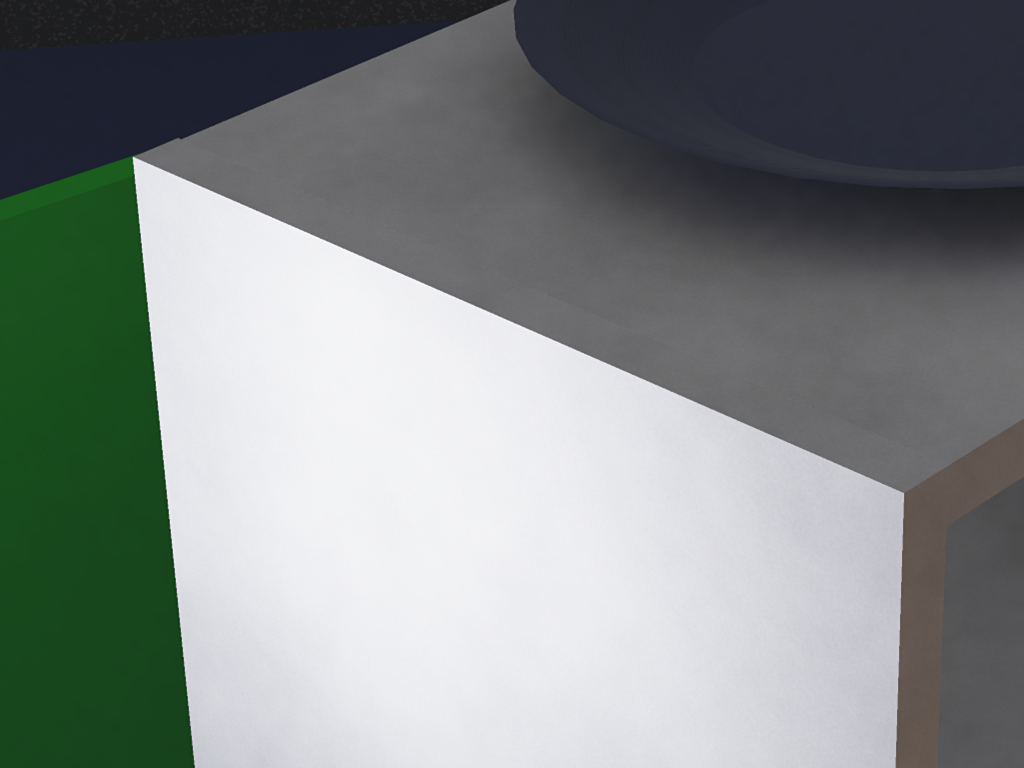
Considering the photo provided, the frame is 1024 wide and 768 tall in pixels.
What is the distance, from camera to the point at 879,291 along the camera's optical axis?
2.596 ft

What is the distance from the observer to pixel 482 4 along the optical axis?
12.579 feet

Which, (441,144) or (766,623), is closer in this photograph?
(766,623)

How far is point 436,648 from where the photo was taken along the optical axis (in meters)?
0.858

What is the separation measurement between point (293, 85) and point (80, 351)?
6.996 ft

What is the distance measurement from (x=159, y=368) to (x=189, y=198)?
0.064 meters

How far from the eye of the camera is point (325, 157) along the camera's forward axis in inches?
34.26

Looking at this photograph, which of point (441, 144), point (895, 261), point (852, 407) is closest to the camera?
point (852, 407)

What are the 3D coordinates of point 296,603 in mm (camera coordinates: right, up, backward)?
(-61, -62, -899)

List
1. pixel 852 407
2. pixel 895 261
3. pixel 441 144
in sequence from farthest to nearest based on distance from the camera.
pixel 441 144, pixel 895 261, pixel 852 407

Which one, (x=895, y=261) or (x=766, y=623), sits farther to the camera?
(x=895, y=261)

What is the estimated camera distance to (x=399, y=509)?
0.846 meters

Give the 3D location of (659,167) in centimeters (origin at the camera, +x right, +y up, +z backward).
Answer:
(4.0, 5.8, -85.8)

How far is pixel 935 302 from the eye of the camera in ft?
2.576

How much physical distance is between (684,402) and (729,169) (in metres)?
0.125

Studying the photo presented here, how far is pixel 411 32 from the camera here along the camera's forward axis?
3815 millimetres

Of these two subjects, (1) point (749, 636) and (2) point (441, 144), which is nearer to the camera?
(1) point (749, 636)

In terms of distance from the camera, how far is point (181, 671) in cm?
170.6

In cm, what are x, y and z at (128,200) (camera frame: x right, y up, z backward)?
(-18.9, 9.0, -156.7)

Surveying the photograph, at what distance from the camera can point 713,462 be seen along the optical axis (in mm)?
748

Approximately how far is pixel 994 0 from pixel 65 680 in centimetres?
85.4

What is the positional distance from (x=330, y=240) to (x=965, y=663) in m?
0.234

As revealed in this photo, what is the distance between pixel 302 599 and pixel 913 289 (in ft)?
0.684
